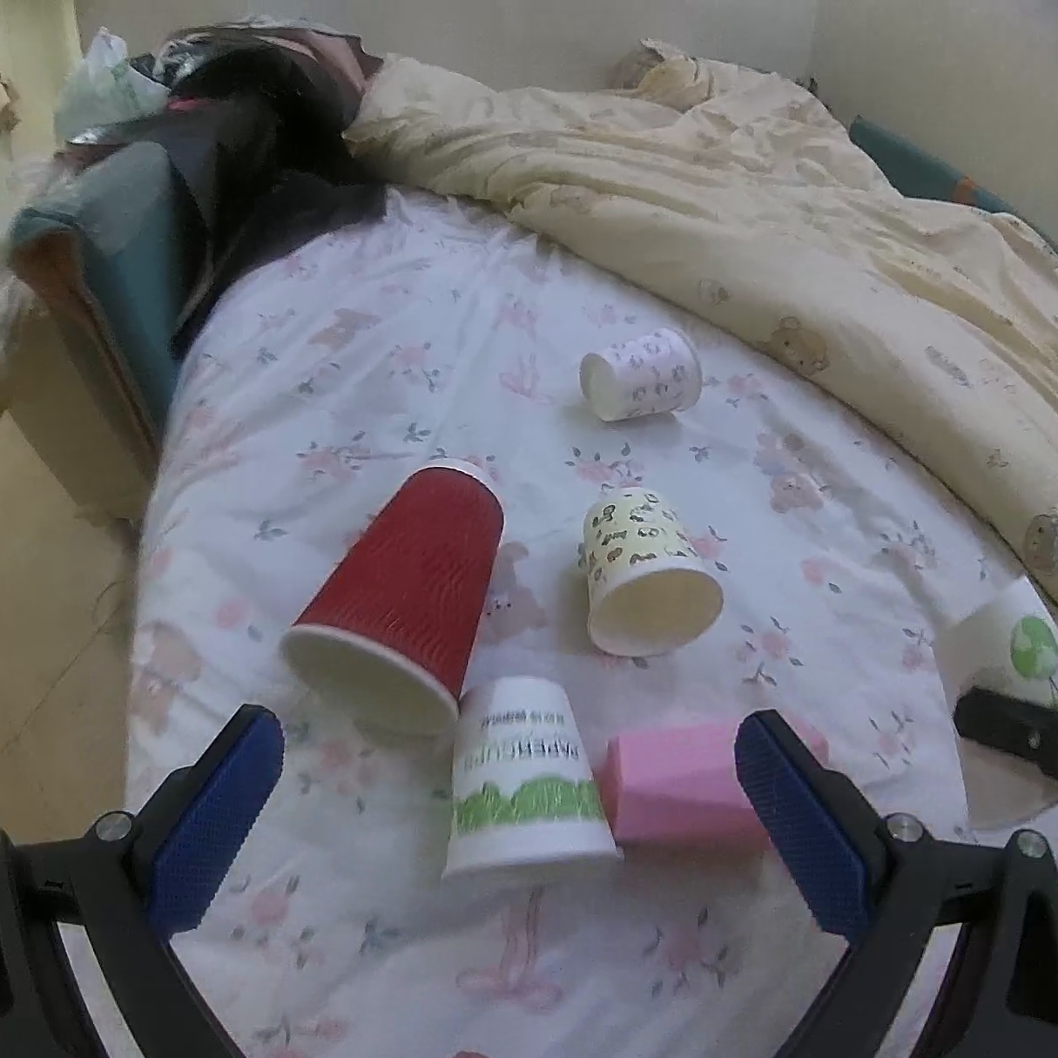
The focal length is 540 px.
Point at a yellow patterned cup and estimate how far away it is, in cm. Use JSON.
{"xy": [644, 576], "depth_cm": 23.9}
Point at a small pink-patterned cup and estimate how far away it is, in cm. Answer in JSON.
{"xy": [640, 375], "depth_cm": 35.3}
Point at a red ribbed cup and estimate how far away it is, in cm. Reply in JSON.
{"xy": [409, 602], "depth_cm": 22.1}
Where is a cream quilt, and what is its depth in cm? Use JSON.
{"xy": [853, 219], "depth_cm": 55.3}
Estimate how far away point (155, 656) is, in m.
0.254
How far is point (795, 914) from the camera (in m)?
0.205
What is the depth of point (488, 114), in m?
0.734
